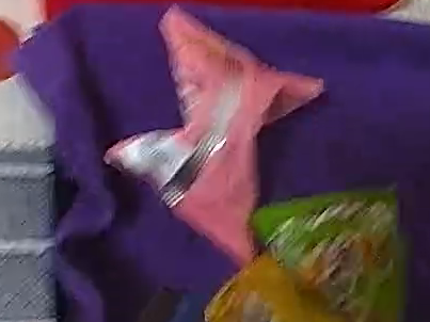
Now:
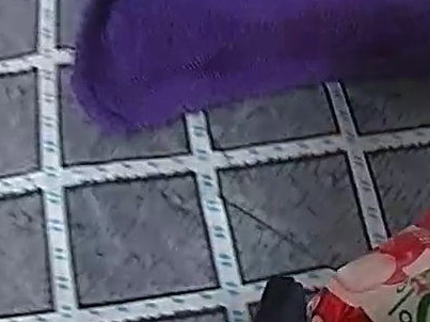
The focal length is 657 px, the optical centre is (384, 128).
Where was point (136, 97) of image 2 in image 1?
out of view
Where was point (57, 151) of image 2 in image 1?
out of view
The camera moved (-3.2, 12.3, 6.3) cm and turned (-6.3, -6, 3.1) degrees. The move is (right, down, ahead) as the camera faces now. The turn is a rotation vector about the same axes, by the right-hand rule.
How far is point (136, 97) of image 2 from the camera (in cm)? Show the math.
In image 1: out of view, so can't triangulate
Depth ≈ 17.0 cm
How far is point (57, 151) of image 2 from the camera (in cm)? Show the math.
In image 1: out of view, so can't triangulate
Depth ≈ 16.4 cm
